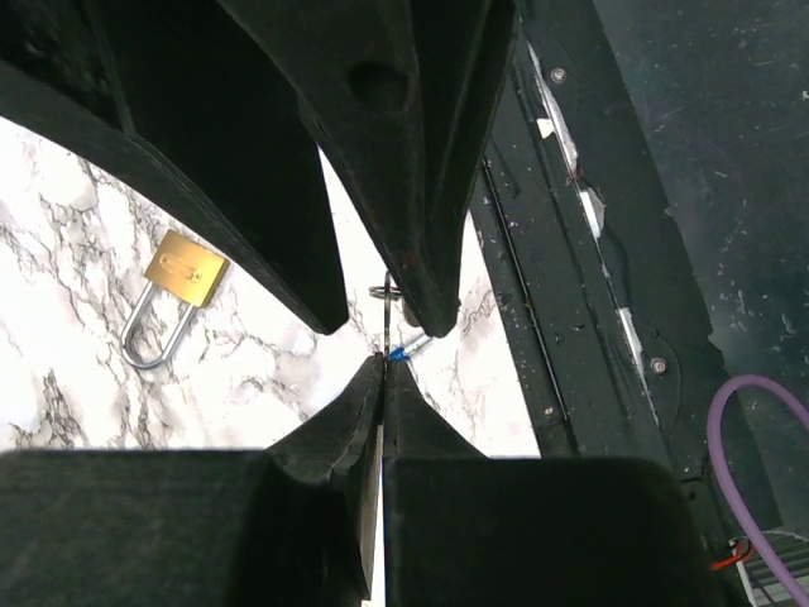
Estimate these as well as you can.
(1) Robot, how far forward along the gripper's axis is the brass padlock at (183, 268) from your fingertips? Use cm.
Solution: 19.9 cm
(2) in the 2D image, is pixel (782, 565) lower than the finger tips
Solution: yes
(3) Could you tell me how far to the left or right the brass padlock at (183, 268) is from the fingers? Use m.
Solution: 0.174 m to the left
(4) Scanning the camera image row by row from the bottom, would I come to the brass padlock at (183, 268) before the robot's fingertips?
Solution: no
